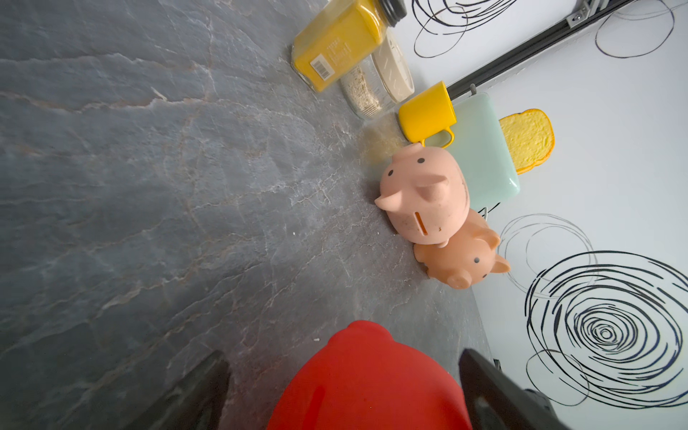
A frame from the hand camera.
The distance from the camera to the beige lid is 28 centimeters.
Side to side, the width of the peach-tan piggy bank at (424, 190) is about 10 centimeters.
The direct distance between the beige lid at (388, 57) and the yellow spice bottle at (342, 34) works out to 9 centimeters.
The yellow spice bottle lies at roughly 21 centimeters from the camera.
